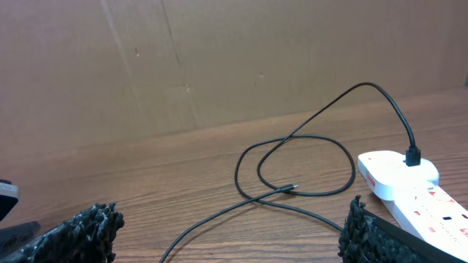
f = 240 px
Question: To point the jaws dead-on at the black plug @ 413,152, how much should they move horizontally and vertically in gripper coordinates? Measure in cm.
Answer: Go 20.9 cm to the right and 6.5 cm down.

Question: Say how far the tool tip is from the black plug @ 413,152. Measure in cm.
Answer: I estimate 27.5 cm.

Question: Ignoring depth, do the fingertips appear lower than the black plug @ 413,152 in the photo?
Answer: Yes.

